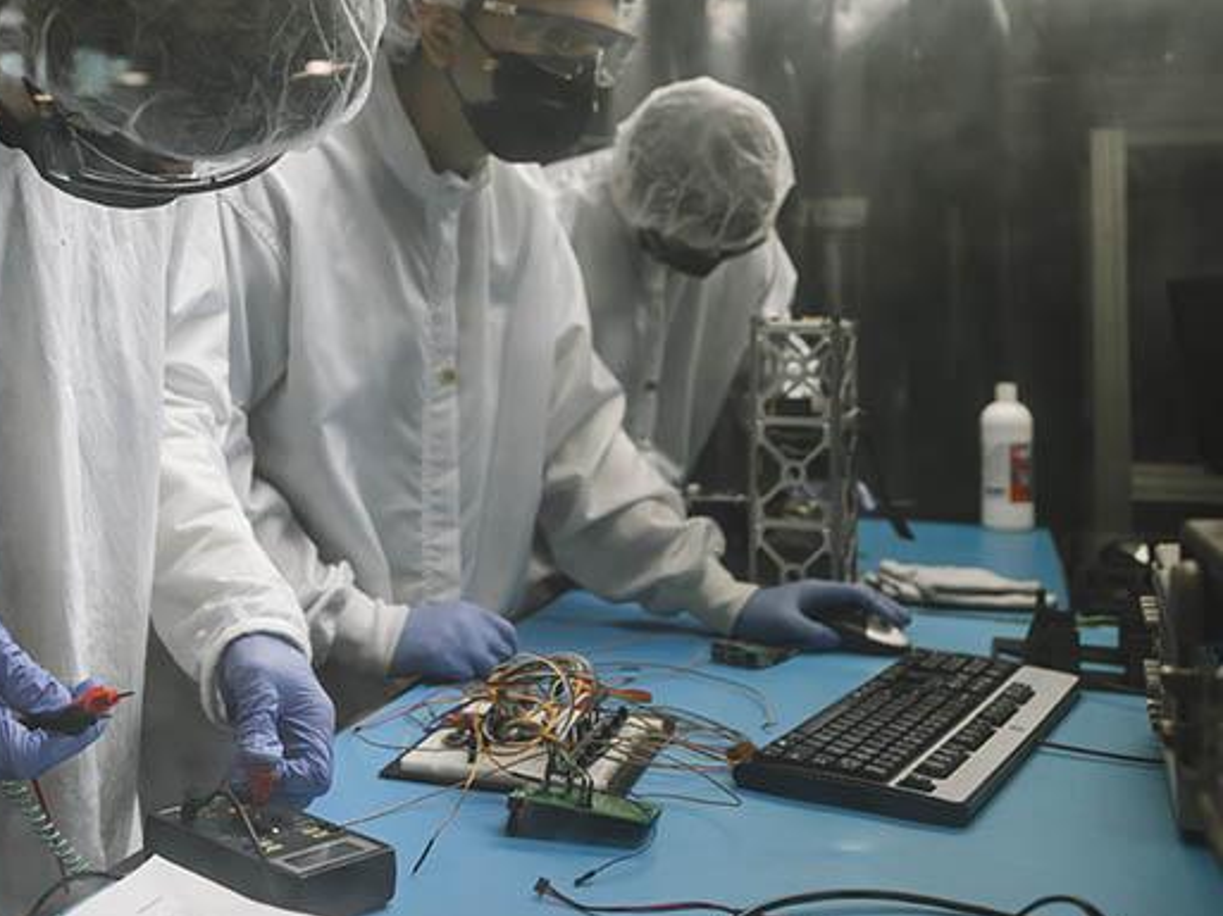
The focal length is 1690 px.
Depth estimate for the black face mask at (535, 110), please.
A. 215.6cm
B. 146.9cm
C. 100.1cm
B
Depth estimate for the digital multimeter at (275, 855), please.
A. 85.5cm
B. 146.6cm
A
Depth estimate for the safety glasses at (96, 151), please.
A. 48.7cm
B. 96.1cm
B
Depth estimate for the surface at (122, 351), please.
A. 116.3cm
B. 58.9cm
A
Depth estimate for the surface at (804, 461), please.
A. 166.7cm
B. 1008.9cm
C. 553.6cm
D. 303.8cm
A
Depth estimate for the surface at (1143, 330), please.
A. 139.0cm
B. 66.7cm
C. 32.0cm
A
